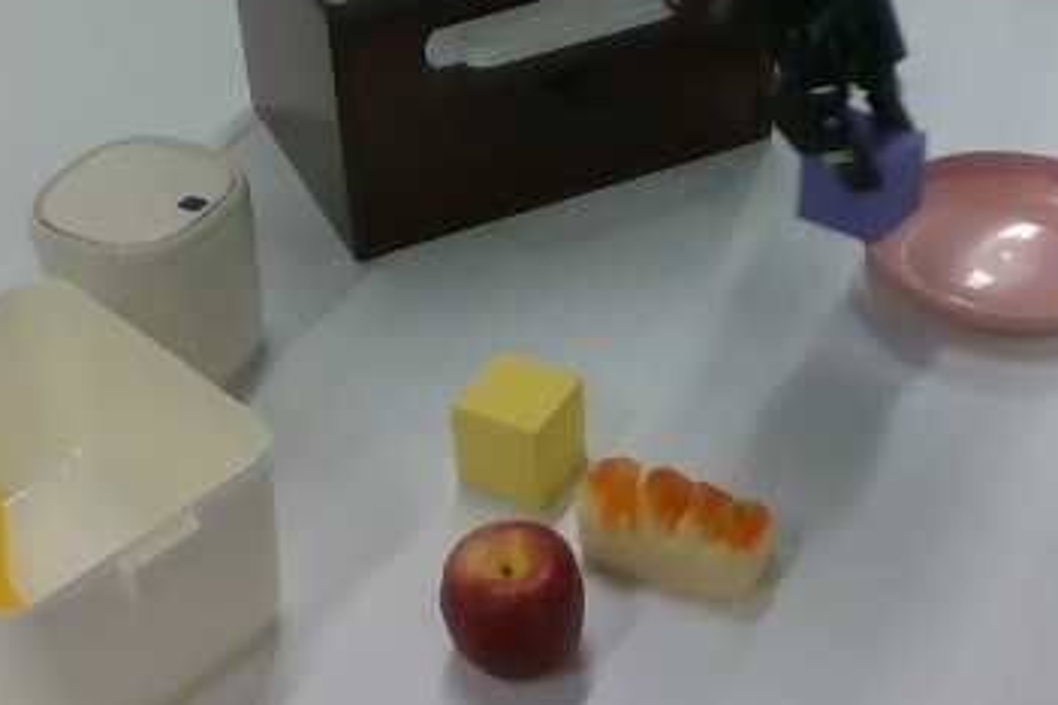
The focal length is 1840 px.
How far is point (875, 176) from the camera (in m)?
1.155
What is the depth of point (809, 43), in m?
1.126
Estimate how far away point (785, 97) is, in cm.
110.7
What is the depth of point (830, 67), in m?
1.133
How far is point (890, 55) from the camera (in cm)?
118.8
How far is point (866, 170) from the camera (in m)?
1.155
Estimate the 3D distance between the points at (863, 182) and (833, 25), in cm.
10.0
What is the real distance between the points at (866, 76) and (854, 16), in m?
0.060
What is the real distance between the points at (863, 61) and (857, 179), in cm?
7.6
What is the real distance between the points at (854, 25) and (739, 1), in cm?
7.7
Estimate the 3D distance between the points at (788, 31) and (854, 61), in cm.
6.5
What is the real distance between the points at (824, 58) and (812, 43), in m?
0.014
